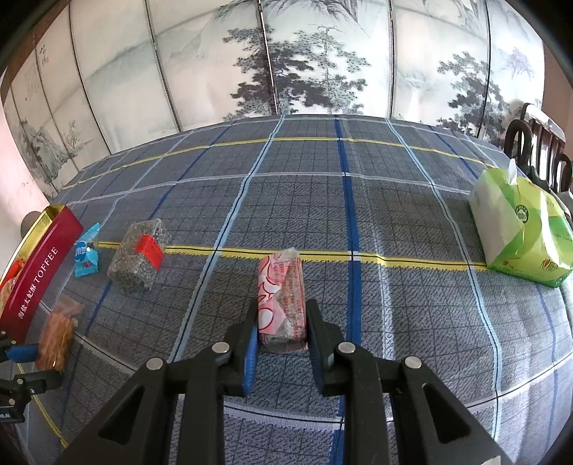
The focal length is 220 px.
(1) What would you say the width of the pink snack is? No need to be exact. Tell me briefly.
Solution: The real-world width of the pink snack is close to 2 centimeters.
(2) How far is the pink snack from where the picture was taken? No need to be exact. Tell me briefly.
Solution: The depth of the pink snack is 11 centimeters.
